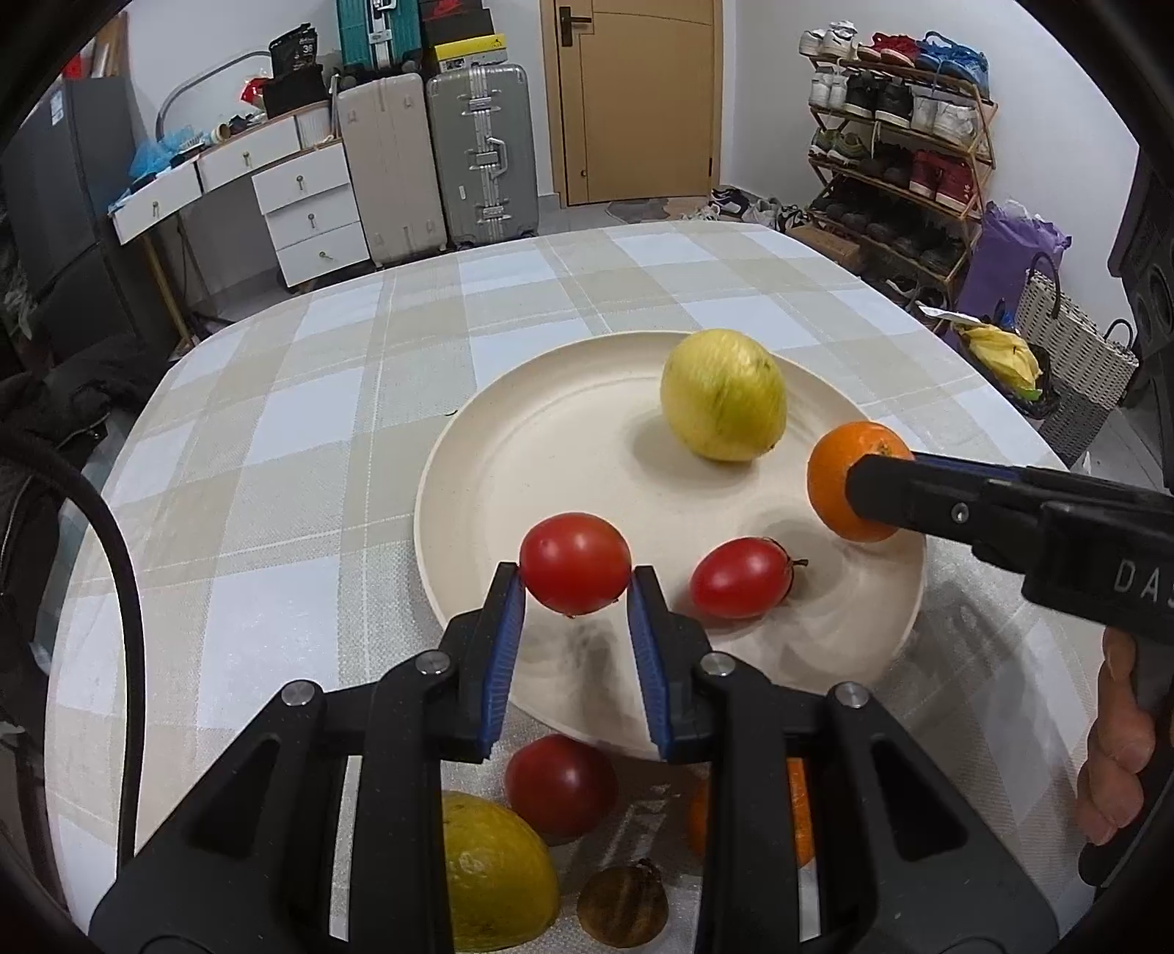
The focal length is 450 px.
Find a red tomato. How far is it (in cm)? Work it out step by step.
Location: (577, 563)
Opposite edges: (523, 577), (628, 549)
Span in the image = √((628 - 523)² + (577 - 549)²) = 109 px
Real span ≈ 2.9 cm
Depth = focal length × real span / span in the image = 450 × 2.9 / 109 = 12.0 cm
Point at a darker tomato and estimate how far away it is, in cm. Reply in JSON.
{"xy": [562, 784], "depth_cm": 10.6}
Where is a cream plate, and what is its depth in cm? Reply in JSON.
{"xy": [514, 456], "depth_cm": 22.8}
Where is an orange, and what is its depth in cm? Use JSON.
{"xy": [844, 470], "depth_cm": 13.0}
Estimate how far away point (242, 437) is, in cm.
26.8
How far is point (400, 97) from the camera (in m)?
1.21
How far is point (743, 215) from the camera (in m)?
2.09
